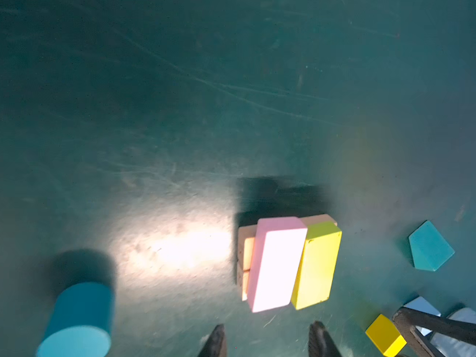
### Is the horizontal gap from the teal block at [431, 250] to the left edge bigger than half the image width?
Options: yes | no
yes

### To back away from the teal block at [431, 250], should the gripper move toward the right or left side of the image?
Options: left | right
left

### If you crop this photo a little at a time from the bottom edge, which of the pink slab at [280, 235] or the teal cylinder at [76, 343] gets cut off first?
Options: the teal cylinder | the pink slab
the teal cylinder

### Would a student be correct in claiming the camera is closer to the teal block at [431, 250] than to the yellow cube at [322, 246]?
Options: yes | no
no

